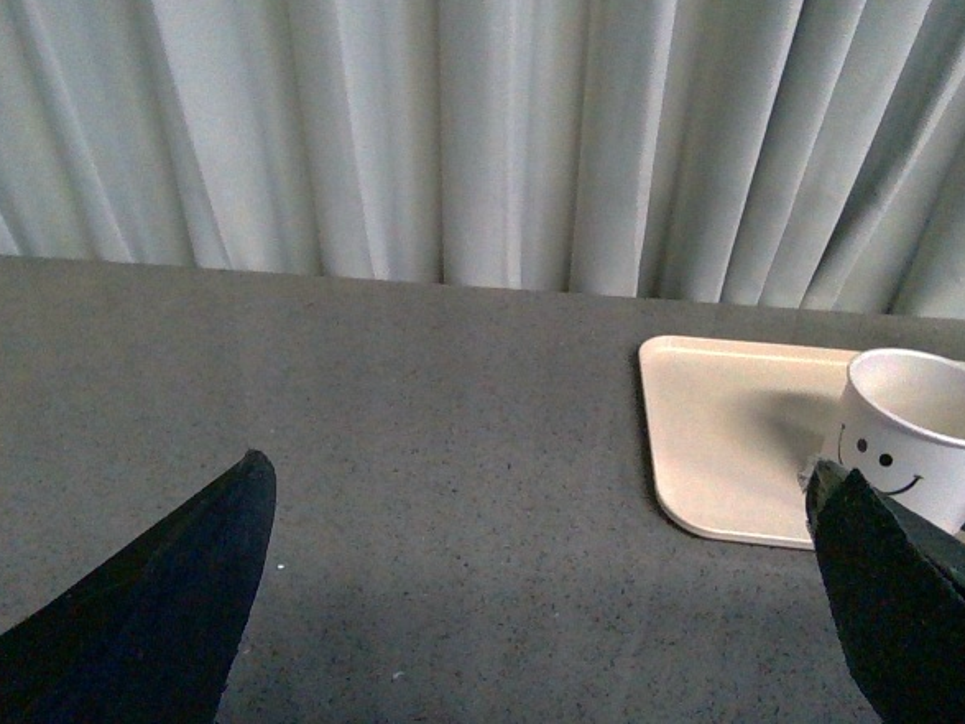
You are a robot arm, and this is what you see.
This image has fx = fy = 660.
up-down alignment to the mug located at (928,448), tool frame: 15.5 centimetres down
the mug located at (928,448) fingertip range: 34.1 centimetres
